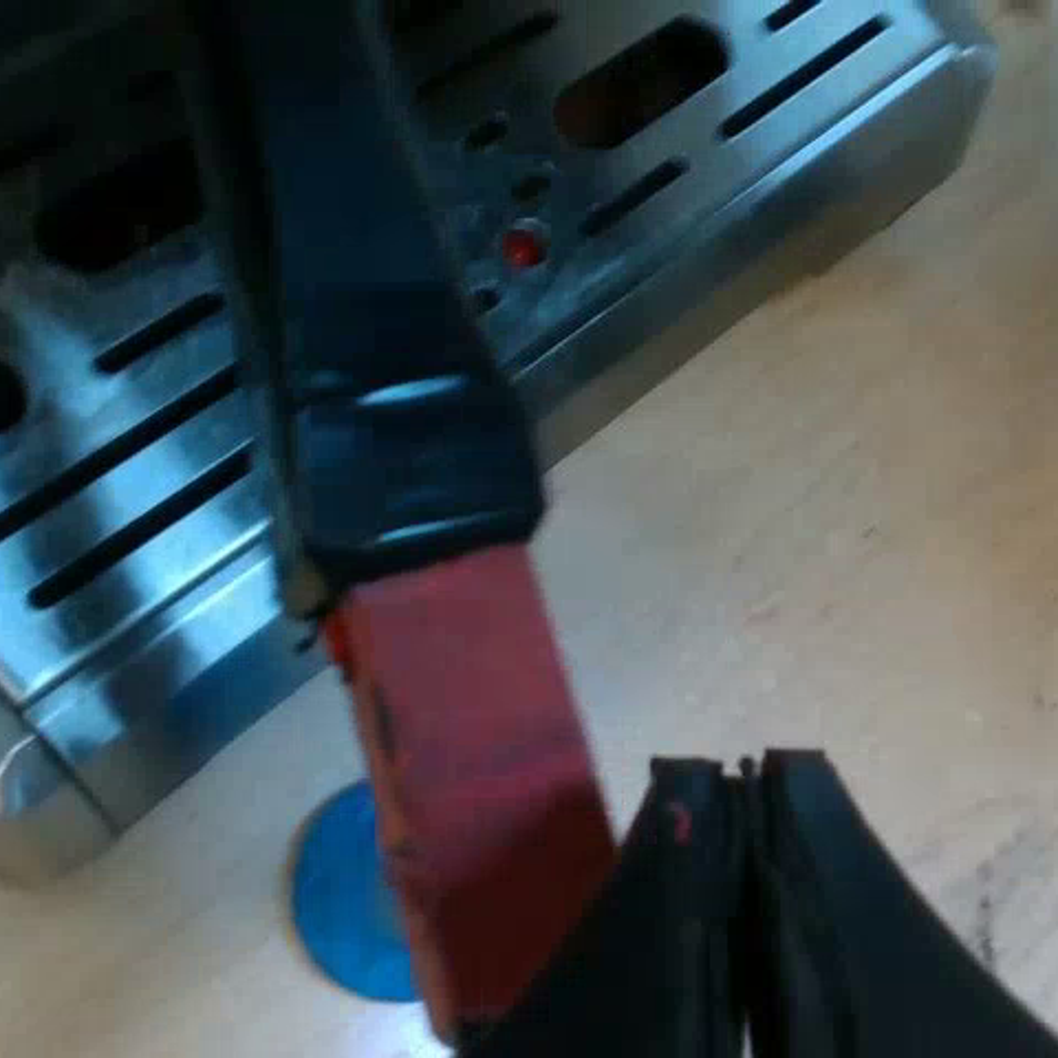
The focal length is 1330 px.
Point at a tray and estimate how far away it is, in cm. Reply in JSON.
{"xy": [122, 444], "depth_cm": 27.0}
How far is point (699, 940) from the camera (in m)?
0.09
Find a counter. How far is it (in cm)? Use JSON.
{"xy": [1045, 397], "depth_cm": 41.8}
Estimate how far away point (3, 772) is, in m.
0.25
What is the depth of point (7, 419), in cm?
26.6
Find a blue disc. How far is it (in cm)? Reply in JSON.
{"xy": [342, 893], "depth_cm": 29.4}
